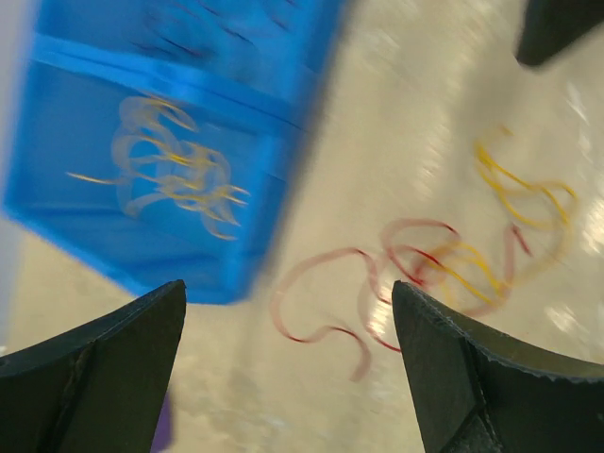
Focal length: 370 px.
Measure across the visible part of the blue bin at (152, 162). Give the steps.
True size ≈ 24.8 cm
Opposite edges: (21, 109), (295, 157)
Size in the image = √((295 − 21)² + (157 − 109)²) = 278 px
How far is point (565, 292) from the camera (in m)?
0.245
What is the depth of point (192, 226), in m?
0.377
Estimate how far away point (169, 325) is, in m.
0.130
